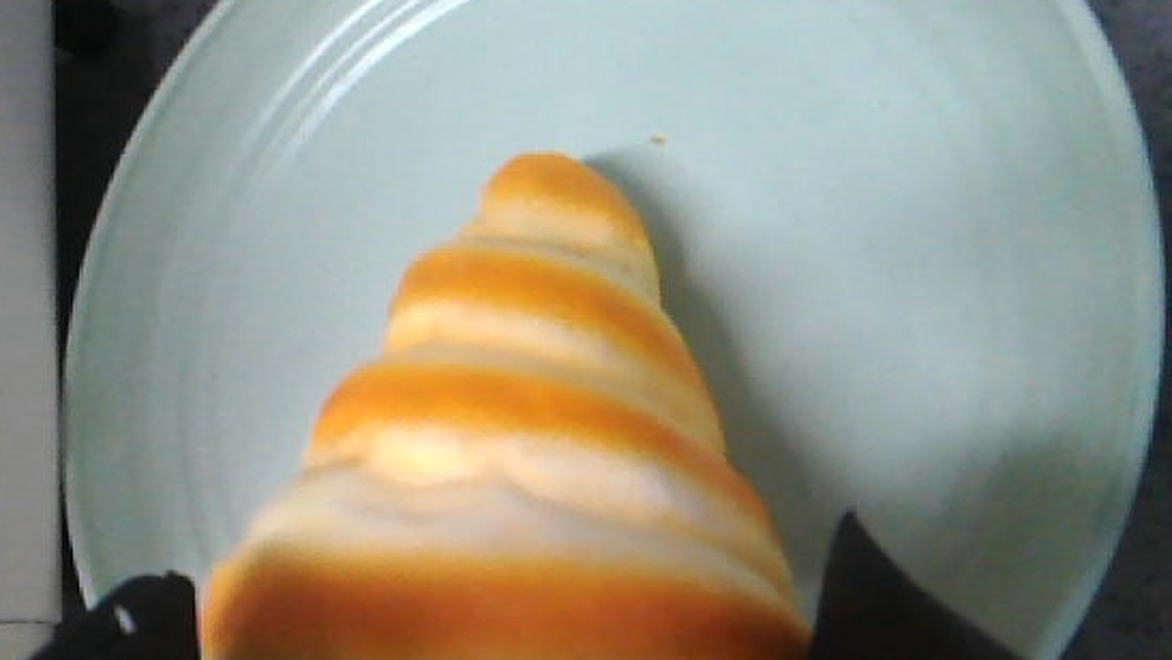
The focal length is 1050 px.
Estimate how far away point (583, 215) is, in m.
0.170
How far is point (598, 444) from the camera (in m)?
0.126
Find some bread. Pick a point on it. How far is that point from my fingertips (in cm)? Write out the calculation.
Where the fingertips would meet: pixel (507, 646), depth ≈ 11.7 cm
Bread: pixel (502, 639), depth ≈ 10.9 cm
Forward = object depth - fingertip depth = 10.9 - 11.7 = -0.8 cm
Right of the fingertips ≈ -0.1 cm
Down from the fingertips ≈ -0.3 cm
Distance = sqrt(forward^2 + right^2 + down^2) = sqrt((-0.8)^2 + (-0.1)^2 + (-0.3)^2) = 0.9 cm
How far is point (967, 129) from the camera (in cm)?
16.4
